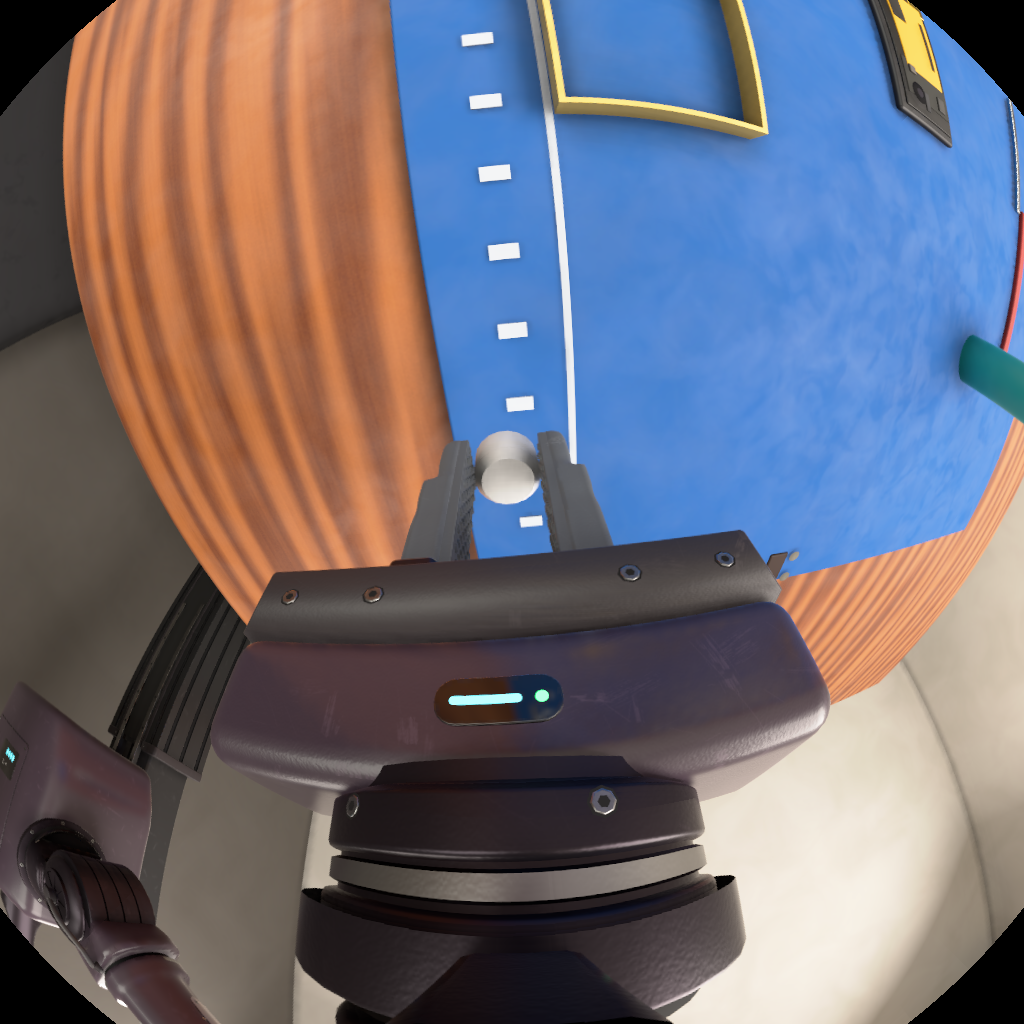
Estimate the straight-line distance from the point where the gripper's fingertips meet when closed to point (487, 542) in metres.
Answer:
0.128

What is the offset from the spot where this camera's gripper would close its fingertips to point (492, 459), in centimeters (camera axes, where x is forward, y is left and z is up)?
(-0.7, 0.5, -0.2)

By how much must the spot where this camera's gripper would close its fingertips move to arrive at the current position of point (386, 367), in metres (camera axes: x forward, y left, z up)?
(0.050, 0.072, 0.062)

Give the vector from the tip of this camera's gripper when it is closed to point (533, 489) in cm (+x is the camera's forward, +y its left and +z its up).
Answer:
(0.2, -1.2, -1.4)

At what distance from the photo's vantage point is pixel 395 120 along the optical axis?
123mm

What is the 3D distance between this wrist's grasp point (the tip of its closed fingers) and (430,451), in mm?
101

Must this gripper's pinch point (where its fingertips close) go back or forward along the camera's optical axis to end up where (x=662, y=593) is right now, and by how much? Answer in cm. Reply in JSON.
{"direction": "back", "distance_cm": 9.6}

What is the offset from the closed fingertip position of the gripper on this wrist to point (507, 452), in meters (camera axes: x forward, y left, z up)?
(-0.008, -0.001, 0.001)

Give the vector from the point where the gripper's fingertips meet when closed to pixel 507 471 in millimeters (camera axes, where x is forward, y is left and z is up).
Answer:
(-5, -1, -7)

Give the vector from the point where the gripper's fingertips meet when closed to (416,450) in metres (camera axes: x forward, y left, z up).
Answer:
(0.085, 0.060, 0.017)

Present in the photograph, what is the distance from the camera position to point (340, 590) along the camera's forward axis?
0.246 ft

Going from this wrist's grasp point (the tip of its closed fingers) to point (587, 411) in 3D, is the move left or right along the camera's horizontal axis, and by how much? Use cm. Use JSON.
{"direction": "right", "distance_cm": 4.7}

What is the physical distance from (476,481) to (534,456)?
2.6cm

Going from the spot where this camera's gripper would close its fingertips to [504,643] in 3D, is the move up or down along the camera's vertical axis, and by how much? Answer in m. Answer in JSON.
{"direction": "down", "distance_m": 0.045}

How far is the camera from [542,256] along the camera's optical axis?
16.7 cm

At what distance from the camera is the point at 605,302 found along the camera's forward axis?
0.181 m

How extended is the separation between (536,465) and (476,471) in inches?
0.98

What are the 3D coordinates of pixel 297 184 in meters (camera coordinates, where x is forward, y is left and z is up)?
(0.138, 0.119, 0.182)

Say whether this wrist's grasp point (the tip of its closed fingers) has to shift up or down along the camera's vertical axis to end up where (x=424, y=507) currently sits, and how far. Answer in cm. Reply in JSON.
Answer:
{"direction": "down", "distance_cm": 2.2}

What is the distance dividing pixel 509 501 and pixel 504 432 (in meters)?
0.030
